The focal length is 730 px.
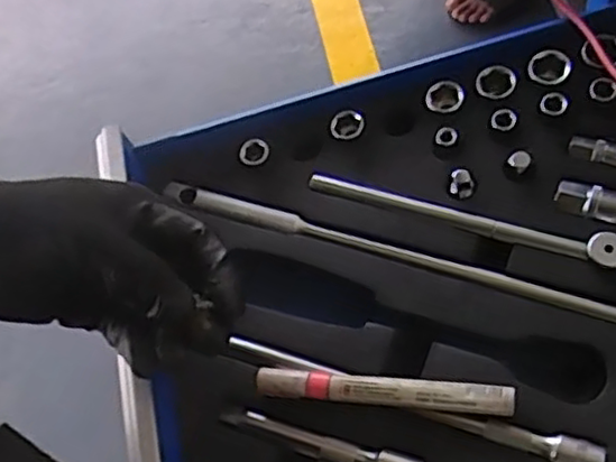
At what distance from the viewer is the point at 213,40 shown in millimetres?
1718

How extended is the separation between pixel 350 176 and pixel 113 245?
16.3 cm

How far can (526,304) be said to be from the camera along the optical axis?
1.352 feet

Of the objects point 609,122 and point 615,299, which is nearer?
point 615,299

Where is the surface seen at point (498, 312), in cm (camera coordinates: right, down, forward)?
(11.0, 4.7, 41.4)

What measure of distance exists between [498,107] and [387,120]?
74 mm

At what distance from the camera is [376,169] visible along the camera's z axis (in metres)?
0.474

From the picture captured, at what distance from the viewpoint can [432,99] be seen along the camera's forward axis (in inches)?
18.74

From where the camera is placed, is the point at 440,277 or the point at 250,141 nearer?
the point at 440,277

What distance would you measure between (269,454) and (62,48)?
161.0cm

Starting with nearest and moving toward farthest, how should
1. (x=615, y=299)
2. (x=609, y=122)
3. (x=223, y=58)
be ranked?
(x=615, y=299)
(x=609, y=122)
(x=223, y=58)

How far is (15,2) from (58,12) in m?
0.101

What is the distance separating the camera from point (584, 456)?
36.9cm

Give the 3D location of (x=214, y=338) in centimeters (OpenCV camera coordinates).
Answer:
(-4.7, 5.5, 38.8)

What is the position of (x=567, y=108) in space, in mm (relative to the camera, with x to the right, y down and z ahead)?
(162, -78, 445)

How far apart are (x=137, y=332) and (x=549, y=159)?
259 millimetres

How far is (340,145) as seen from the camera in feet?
1.588

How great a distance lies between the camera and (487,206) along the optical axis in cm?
44.3

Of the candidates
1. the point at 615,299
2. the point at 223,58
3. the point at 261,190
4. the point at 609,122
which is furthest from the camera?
the point at 223,58

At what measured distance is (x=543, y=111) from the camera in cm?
45.0

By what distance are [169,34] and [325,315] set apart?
4.852 feet

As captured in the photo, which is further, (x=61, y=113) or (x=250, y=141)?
(x=61, y=113)

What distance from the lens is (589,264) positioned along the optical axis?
40.9 cm
